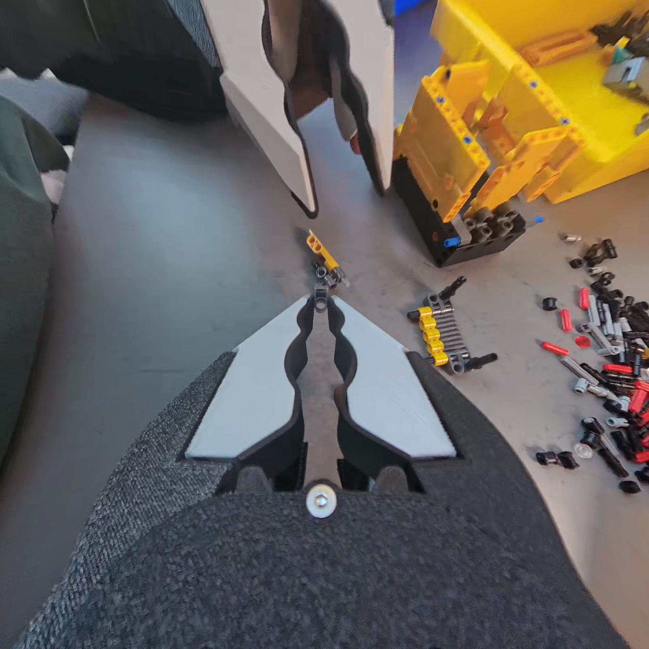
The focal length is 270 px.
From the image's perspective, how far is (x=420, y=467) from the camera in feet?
0.20

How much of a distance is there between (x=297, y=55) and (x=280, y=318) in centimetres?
16.1

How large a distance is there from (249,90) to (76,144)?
202mm

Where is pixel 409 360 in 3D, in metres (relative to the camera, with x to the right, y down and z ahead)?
(0.029, 0.012, 0.091)

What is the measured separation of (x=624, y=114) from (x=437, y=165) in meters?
0.27

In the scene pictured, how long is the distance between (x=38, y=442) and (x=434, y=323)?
238 mm

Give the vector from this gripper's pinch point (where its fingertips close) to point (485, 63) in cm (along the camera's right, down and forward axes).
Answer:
(9.8, -14.5, 1.3)

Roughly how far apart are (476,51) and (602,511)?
1.097ft

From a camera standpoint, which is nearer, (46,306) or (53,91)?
(46,306)

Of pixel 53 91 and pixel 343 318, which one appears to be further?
pixel 53 91

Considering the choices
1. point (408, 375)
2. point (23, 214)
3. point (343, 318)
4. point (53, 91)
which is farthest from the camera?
point (53, 91)

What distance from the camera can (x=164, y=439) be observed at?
0.07m

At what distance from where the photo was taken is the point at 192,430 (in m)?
0.07

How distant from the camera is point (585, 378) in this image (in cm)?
17.7

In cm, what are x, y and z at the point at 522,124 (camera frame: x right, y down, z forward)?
(12.5, -12.7, 17.2)

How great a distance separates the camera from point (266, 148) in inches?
4.69

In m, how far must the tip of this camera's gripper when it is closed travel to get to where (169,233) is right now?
0.13

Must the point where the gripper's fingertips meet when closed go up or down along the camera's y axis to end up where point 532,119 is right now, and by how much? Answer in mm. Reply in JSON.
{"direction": "up", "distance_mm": 110}

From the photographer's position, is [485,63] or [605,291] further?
[605,291]

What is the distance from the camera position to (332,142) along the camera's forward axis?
0.23 meters

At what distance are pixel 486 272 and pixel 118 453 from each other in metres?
0.26

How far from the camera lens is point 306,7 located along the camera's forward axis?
0.14 metres

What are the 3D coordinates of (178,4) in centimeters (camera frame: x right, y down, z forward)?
(-5.8, -12.7, 10.8)

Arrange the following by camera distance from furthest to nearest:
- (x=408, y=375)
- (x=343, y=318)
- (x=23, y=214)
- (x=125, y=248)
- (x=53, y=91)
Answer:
(x=53, y=91) > (x=125, y=248) > (x=23, y=214) > (x=343, y=318) > (x=408, y=375)

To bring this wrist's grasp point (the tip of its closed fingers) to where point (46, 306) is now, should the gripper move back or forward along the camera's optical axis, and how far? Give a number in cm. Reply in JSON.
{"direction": "forward", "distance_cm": 1.9}

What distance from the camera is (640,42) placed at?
0.29 metres

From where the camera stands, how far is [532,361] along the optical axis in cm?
18.3
